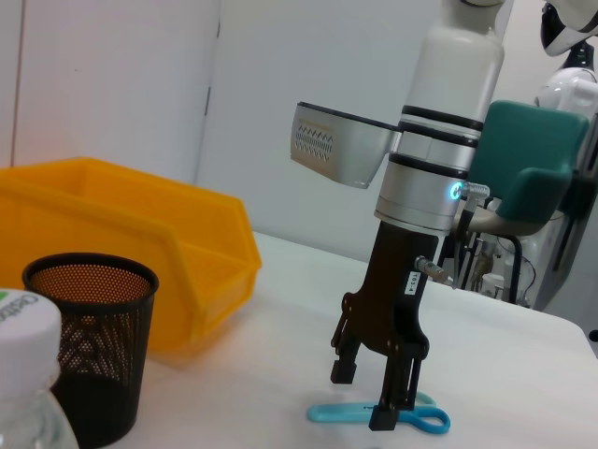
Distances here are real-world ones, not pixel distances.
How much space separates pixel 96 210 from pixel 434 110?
27.3cm

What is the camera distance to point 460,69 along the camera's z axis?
1.199 feet

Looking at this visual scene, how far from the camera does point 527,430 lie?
492 mm

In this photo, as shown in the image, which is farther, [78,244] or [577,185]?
[577,185]

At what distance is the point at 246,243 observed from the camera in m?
0.57

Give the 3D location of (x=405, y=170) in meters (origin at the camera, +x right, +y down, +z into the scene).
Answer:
(0.075, -0.037, 0.378)

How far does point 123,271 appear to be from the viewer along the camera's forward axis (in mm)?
403

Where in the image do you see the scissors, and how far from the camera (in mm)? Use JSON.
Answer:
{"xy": [349, 412], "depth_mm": 450}

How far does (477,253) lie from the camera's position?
241.4cm

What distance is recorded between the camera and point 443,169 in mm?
372

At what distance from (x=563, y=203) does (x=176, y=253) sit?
1838mm

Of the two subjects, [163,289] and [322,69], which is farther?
[322,69]

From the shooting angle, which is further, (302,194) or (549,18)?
(549,18)

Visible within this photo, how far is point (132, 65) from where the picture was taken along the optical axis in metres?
0.66

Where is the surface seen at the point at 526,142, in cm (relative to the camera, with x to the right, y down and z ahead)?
(67.7, -24.3, 166.2)

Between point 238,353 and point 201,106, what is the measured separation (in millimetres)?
475

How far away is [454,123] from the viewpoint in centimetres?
36.9

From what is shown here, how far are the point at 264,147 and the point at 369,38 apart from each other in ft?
0.72
